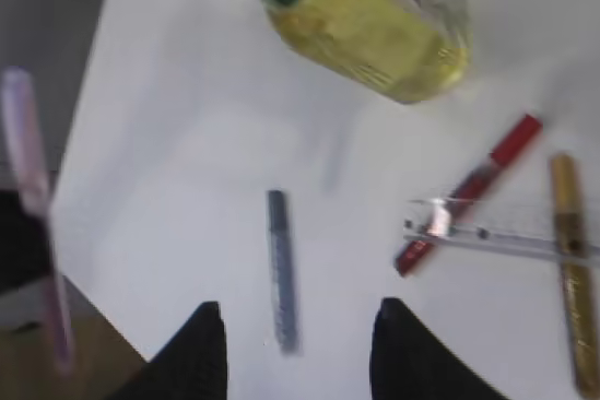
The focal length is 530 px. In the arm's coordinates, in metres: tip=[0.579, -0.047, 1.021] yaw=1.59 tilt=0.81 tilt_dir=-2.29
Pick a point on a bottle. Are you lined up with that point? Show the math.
Bottle: at (391, 39)
Spot straight below the gripper: (545, 272)
Gap right in the image ≈ -0.057 m
Gap up in the image ≈ 0.130 m
Image right, in the arm's axes = (cos(yaw), sin(yaw)) = (cos(1.59), sin(1.59)) = (-0.019, 1.000)
Image up, in the arm's axes = (-sin(yaw), cos(yaw)) = (-1.000, -0.019)
Move = gap right × image right + gap up × image up = -0.057 × (-0.019, 1.000) + 0.130 × (-1.000, -0.019) = (-0.129, -0.059) m
Target = tip + move = (0.579, -0.047) + (-0.129, -0.059) = (0.450, -0.106) m
Distance to move = √((-0.129)² + (-0.059)²) = 0.142 m
Lined up (within 0.02 m)? 0.142 ≥ 0.02, so no
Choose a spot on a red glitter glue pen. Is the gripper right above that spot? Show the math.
Red glitter glue pen: at (471, 189)
Spot straight below the gripper: (545, 272)
Gap right in the image ≈ -0.038 m
Gap up in the image ≈ 0.051 m
Image right, in the arm's axes = (cos(yaw), sin(yaw)) = (cos(1.59), sin(1.59)) = (-0.019, 1.000)
Image up, in the arm's axes = (-sin(yaw), cos(yaw)) = (-1.000, -0.019)
Move = gap right × image right + gap up × image up = -0.038 × (-0.019, 1.000) + 0.051 × (-1.000, -0.019) = (-0.050, -0.039) m
Target = tip + move = (0.579, -0.047) + (-0.050, -0.039) = (0.529, -0.086) m
Distance to move = √((-0.050)² + (-0.039)²) = 0.063 m
Lined up (within 0.02 m)? 0.063 ≥ 0.02, so no
